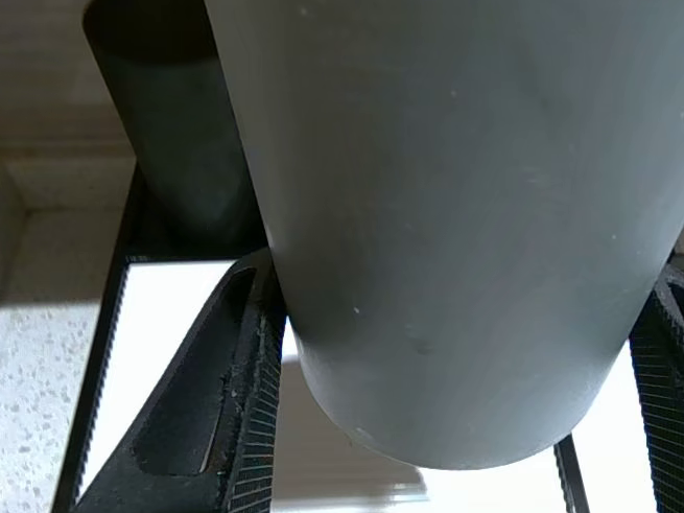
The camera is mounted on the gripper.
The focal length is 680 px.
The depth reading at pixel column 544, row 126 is 6.5 cm.
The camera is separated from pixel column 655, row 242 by 8.3 cm.
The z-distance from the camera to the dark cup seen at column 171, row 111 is 30.4 cm.
